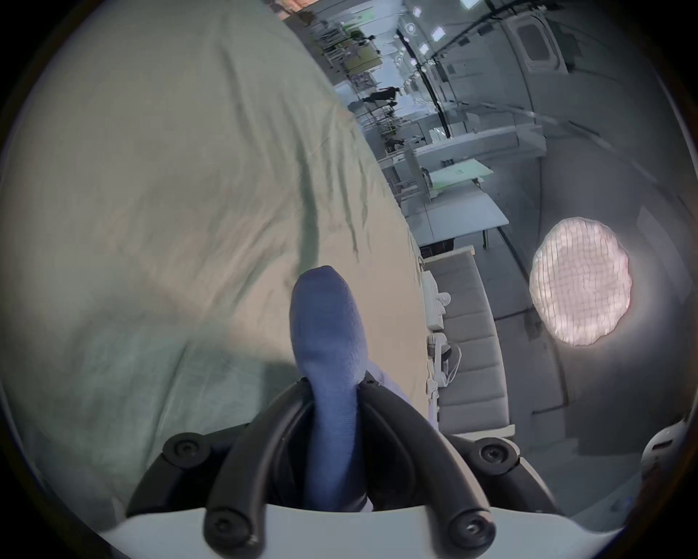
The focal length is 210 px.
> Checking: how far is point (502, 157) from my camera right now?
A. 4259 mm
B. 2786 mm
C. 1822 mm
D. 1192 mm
A
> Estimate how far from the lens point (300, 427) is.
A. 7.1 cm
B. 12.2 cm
A
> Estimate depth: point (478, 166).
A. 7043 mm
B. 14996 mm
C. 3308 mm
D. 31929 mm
C
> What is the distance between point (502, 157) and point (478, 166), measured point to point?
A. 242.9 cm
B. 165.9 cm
A
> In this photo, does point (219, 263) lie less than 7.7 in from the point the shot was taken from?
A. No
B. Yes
B
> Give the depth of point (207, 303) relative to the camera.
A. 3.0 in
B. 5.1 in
B
